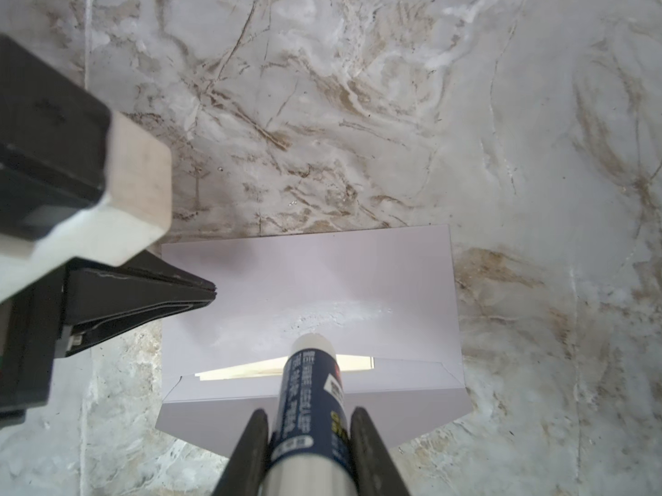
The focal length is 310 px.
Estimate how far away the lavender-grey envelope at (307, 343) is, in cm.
22.9
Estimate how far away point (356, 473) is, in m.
0.073
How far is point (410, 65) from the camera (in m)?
0.245
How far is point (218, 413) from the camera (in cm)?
22.6
